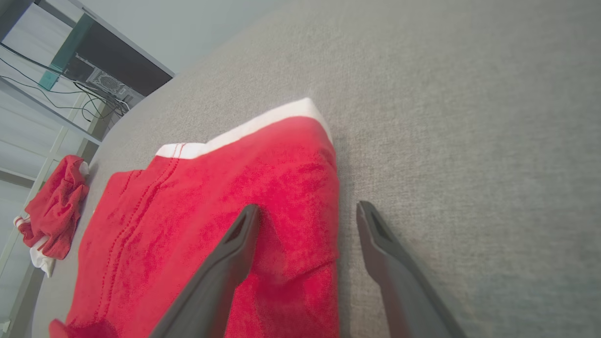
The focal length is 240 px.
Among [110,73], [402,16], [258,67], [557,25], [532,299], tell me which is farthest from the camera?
[110,73]

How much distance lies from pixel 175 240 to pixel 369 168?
10.6cm

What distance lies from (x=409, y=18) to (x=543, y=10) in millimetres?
62

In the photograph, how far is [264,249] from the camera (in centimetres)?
9.9

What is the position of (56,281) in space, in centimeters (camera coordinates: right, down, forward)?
(-34.6, 15.8, 32.2)

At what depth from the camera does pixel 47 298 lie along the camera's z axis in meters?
0.327

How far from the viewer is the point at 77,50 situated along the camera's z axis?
3.561ft

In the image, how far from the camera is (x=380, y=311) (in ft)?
0.282

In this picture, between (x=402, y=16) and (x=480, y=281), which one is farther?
(x=402, y=16)

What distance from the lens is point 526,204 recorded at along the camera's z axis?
76 mm

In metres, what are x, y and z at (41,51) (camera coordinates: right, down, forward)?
(-2.099, -0.960, 1.959)

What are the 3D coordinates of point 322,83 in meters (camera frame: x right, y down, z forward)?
(0.014, -0.054, 0.159)

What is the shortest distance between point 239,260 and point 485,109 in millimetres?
110

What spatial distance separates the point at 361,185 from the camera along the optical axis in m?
0.112

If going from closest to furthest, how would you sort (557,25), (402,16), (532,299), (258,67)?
(532,299) → (557,25) → (402,16) → (258,67)

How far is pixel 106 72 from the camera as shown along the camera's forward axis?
1.186m

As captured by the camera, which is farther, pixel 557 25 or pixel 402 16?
pixel 402 16

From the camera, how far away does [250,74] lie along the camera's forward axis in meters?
0.224

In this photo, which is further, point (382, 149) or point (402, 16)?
point (402, 16)

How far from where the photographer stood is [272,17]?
266 mm

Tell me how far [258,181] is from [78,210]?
1.338 feet

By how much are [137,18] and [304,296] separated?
808 mm

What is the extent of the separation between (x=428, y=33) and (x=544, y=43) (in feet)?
0.168
